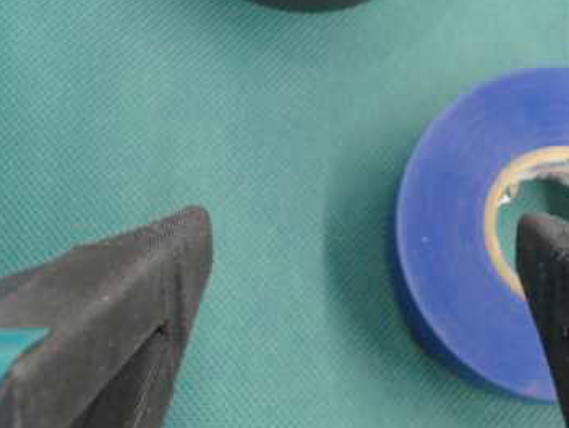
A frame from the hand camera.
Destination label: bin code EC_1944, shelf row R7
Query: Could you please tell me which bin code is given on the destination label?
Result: The bin code given is EC_1944.
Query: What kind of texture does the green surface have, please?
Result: A fine, repeating dimpled texture
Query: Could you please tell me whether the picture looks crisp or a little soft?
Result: The picture looks a little soft and blurry.
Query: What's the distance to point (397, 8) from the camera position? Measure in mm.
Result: 248 mm.
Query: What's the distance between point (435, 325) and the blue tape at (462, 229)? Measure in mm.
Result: 21 mm.
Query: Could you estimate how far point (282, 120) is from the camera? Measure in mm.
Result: 239 mm.
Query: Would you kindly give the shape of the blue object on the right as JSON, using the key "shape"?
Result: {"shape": "ring"}
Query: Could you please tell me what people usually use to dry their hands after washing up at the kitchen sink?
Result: A hand towel or tea towel
